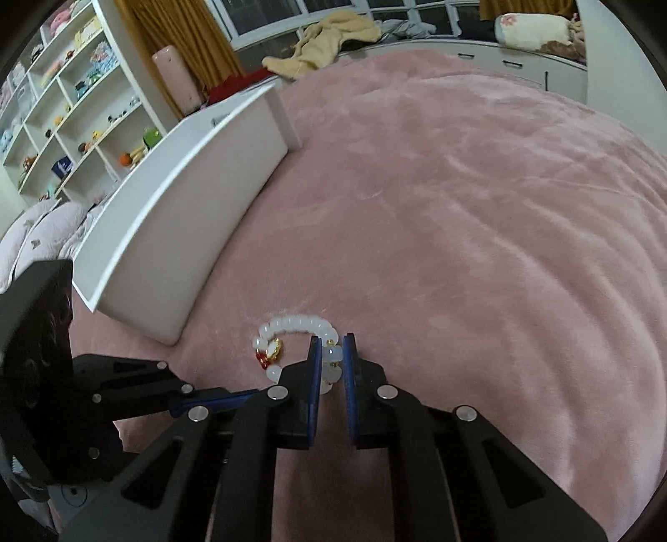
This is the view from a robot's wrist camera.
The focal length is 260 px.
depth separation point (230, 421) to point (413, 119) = 199 mm
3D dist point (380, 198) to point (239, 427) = 191 mm
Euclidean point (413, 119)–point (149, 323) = 362 mm
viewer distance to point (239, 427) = 61 mm
